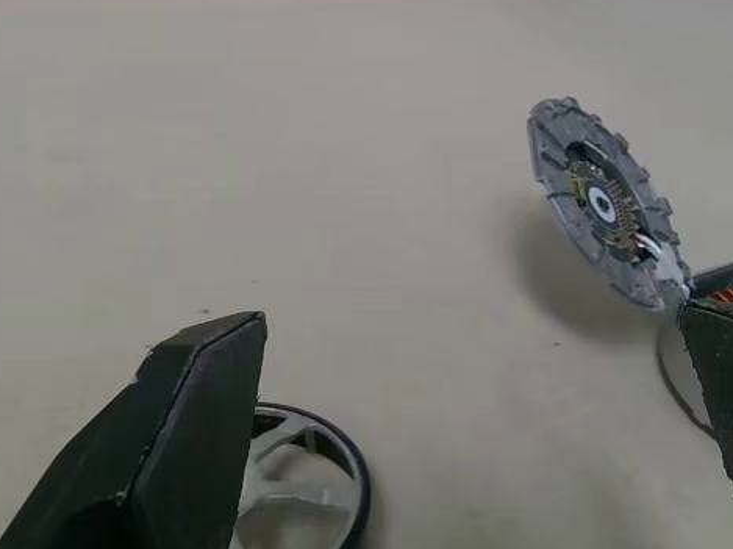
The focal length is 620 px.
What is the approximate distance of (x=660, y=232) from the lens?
222 mm

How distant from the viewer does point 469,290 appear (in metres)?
0.24

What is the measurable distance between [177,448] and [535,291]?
0.20m

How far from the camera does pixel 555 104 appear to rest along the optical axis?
0.22 m

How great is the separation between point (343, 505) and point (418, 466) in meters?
0.03

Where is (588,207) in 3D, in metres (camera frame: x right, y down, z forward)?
(0.077, -0.023, 0.209)

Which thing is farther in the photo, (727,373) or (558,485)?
(558,485)

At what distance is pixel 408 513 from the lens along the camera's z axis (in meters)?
0.17

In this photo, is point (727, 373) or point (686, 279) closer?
point (727, 373)

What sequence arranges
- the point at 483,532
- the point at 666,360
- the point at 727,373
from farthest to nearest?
the point at 666,360 → the point at 483,532 → the point at 727,373

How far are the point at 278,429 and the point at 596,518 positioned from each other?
0.09 meters

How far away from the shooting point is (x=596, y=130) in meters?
0.23

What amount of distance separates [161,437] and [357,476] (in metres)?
0.12

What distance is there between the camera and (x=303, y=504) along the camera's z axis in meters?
0.17

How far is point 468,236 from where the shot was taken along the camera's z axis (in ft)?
0.86

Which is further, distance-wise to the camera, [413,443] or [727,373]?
[413,443]

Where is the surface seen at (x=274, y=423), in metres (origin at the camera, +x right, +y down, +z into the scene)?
(-0.027, 0.043, 0.183)

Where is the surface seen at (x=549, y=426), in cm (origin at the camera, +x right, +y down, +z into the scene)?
(5.9, 4.9, 19.7)

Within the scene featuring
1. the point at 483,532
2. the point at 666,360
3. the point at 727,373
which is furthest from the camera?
the point at 666,360

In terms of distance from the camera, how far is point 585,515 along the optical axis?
175 millimetres

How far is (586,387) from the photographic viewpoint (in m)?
0.21

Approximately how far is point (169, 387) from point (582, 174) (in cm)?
18.1

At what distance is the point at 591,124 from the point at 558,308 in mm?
72
